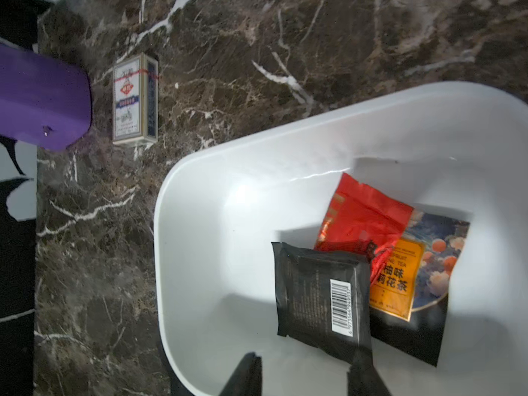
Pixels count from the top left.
For the jaws to reach the purple wedge-shaped block @ (15, 96), they need to travel 13.2 inches left, 2.9 inches up and 10.1 inches forward.
The forward offset of the red foil sachet @ (361, 216) from the gripper's fingertips along the approach axis is 3.5 inches.
Straight-line range from the fingertips to the orange-labelled sachet @ (397, 283): 3.8 inches.
In the end effector frame, the vertical misalignment between the approach axis and the red foil sachet @ (361, 216) is 0.5 inches up.
Compared with the fingertips, the red foil sachet @ (361, 216) sits off to the side by 1.5 inches right.
